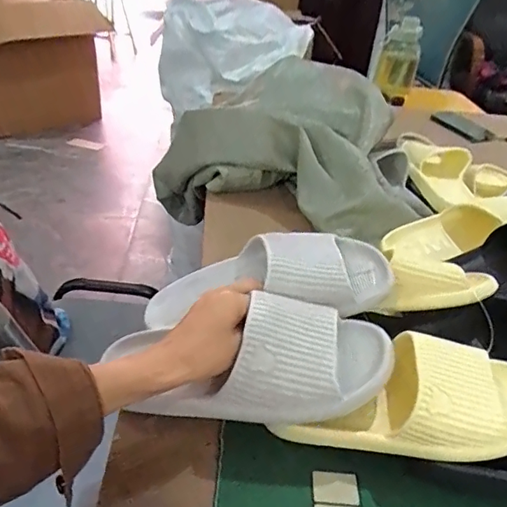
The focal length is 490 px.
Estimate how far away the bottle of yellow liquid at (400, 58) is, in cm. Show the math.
Edge pixels: (411, 16), (388, 101)
Actual size: about 24.0 cm
Size in the image = sqrt((411 - 388)^2 + (101 - 16)^2) = 88 px
Depth = focal length * actual size / size in the image = 490 * 24.0 / 88 = 133.6 cm
